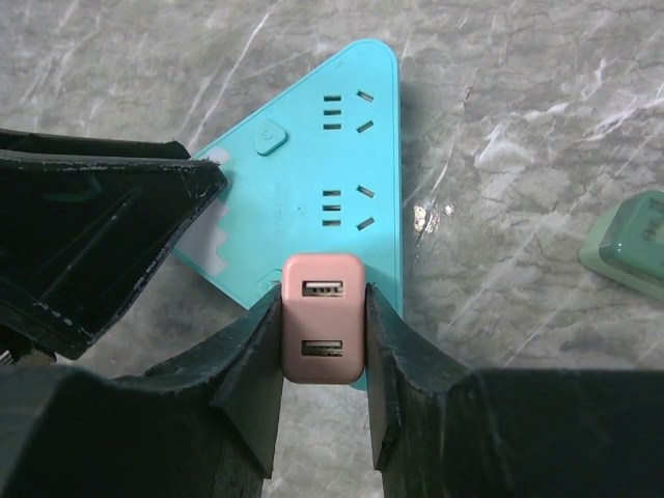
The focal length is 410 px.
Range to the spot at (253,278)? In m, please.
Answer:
~0.170 metres
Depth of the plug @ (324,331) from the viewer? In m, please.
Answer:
~0.128 metres
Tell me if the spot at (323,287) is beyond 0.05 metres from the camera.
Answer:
yep
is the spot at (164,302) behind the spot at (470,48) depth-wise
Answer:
yep
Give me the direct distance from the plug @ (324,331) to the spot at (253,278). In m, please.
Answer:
~0.054 metres
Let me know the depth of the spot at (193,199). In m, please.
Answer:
~0.159 metres
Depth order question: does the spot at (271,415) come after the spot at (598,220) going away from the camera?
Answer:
nope
